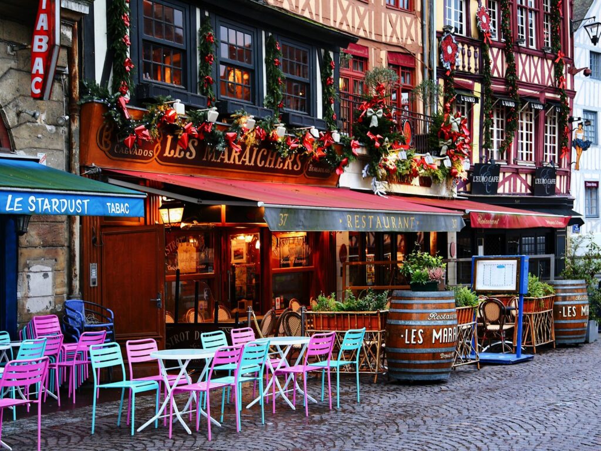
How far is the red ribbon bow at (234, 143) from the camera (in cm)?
1257.0
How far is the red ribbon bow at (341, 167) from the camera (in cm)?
1536.7
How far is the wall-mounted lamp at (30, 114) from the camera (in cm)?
1017.2
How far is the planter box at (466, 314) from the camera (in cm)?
1120.3
